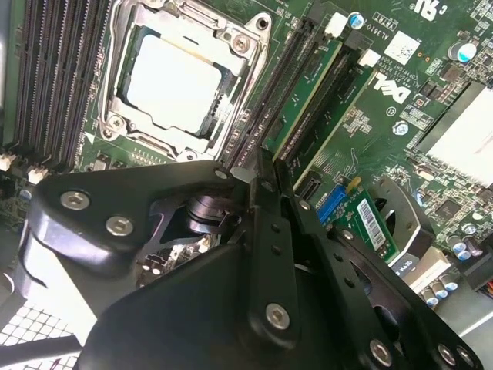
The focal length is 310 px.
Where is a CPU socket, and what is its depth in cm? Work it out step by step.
Pixel: (186, 65)
Edge pixels: (107, 68), (251, 90)
Apparent size = √((251 − 107)² + (90 − 68)²) = 146 px
True size ≈ 7.8 cm
Distance = focal length × true size ÷ apparent size = 310 × 7.8 ÷ 146 = 16.6 cm
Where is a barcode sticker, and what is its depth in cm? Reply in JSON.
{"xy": [372, 227], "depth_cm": 14.4}
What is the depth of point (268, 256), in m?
0.08
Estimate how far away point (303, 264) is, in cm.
10.2
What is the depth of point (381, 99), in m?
0.16
